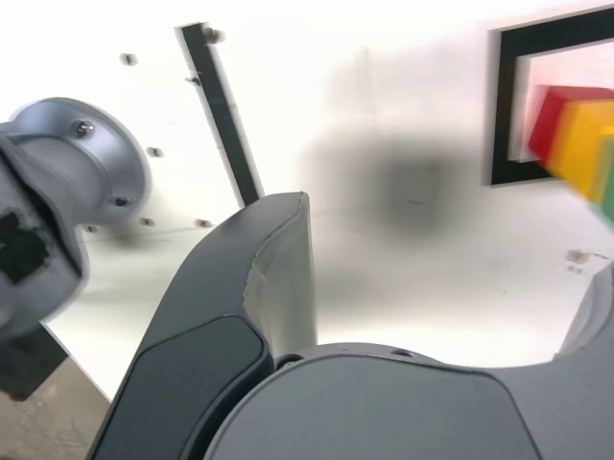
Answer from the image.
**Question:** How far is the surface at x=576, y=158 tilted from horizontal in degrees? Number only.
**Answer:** 87

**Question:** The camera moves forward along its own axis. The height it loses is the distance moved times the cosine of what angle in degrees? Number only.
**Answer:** 35

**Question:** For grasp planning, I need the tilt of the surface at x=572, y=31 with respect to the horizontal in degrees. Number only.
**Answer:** 0

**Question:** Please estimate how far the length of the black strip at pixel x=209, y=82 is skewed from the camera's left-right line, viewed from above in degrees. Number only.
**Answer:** 76

